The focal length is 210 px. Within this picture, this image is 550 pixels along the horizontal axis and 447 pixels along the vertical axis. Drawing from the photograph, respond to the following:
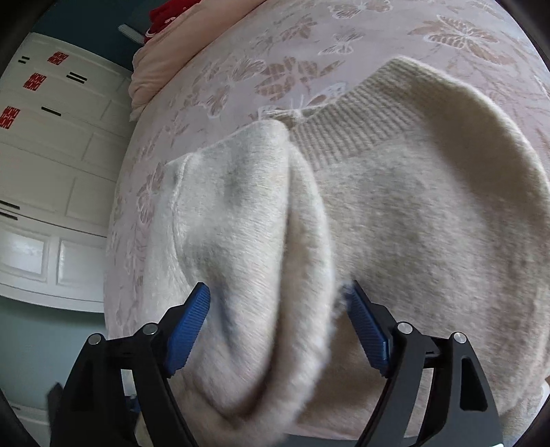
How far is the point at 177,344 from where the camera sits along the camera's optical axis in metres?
0.070

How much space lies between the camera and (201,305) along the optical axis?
0.104 meters

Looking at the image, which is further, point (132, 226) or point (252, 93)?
point (132, 226)

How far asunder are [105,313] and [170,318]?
685 mm

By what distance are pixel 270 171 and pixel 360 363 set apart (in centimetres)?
12.9

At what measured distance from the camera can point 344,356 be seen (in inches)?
4.18

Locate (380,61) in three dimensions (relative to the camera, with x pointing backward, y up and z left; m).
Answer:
(-0.153, 0.183, -0.112)

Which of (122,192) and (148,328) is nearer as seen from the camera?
(148,328)

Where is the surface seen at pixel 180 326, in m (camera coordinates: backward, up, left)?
(-0.076, -0.039, 0.040)

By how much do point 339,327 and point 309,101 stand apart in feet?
0.693

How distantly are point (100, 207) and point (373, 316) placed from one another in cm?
152.6

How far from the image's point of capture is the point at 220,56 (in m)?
0.401

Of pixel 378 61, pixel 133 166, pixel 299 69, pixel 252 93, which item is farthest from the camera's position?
pixel 133 166

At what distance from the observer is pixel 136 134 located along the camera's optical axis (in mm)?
665

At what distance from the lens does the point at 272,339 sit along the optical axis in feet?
0.362

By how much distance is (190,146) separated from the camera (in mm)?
316

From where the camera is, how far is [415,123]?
0.105 metres
